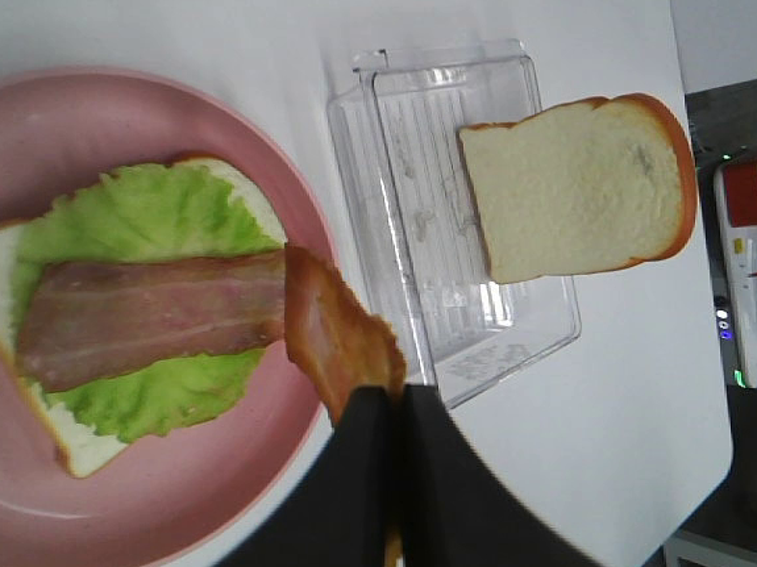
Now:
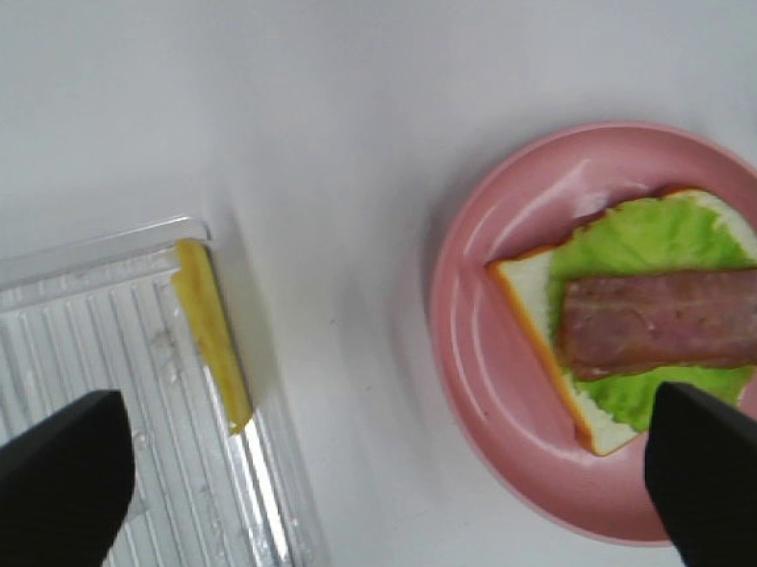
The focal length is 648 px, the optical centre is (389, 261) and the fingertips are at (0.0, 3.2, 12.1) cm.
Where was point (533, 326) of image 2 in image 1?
out of view
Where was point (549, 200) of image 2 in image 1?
[27, 157]
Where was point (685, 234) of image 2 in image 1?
[196, 207]
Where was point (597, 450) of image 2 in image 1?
[75, 472]
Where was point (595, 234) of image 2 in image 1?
[84, 205]
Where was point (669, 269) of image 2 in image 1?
[177, 246]
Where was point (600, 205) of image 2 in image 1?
[101, 168]
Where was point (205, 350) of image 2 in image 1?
out of view
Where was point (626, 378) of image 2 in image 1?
[115, 379]
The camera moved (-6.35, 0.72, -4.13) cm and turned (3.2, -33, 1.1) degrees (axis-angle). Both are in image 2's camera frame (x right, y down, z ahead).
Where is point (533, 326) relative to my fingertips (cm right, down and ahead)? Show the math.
Match in image 1: out of view, so can't triangulate
Depth ≈ 32.2 cm
Right of the camera = (x - centre x) × depth / focal length = (533 - 389) × 32.2 / 648 = 7.2 cm
Down from the camera = (y - centre y) × depth / focal length = (326 - 261) × 32.2 / 648 = 3.2 cm
From the fingertips = (right, down, depth) - fingertips = (7.2, 3.2, 32.2) - (0.0, 3.2, 12.1) = (7.2, 0.0, 20.1) cm
Would closing now pinch that exact spot? no
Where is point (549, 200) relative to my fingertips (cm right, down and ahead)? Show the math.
Match in image 1: (27, 157)
Lens distortion: small
Corrected for the turn = (27, 157) rotated by (-3.2, 33, -1.1) degrees = (432, 208)
Parallax in x = 432 - 549 = -117 px
Pixels from centre = 432 - 389 = 43 px
Depth = (focal length × move right - pixels from centre × move ahead) / parallax = (648 × (-6.35) - 43 × (-4.13)) / (-117) = (-4114.8 - (-177.59)) / (-117) = -3937.21 / (-117) = 33.7 cm
Right of the camera = (x - centre x) × depth / focal length = (549 - 389) × 33.7 / 648 = 8.3 cm
Down from the camera = (y - centre y) × depth / focal length = (200 - 261) × 33.7 / 648 = -3.2 cm
From the fingertips = (right, down, depth) - fingertips = (8.3, -3.2, 33.7) - (0.0, 3.2, 12.1) = (8.3, -6.4, 21.6) cm
Would closing now pinch that exact spot? no
